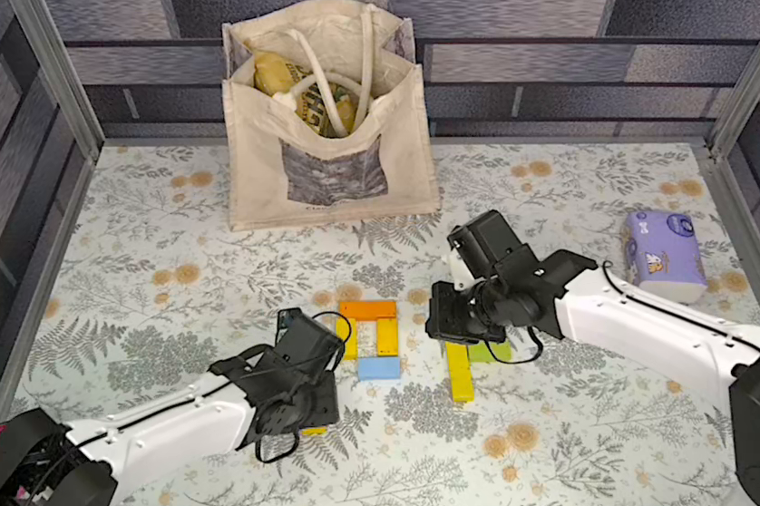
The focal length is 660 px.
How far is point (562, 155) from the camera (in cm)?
122.2
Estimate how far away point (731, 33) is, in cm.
110.7
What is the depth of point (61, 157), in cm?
118.7
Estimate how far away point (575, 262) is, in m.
0.661
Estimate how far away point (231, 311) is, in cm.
101.2
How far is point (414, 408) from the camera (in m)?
0.911
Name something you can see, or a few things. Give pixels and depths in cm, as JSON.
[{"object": "beige canvas tote bag", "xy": [327, 108], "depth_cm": 97.5}]
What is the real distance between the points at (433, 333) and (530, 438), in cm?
23.8
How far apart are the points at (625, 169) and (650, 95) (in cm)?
14.5
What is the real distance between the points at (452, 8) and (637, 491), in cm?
75.2
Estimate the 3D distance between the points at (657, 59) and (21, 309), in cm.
114.4
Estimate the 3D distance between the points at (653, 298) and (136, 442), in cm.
44.3
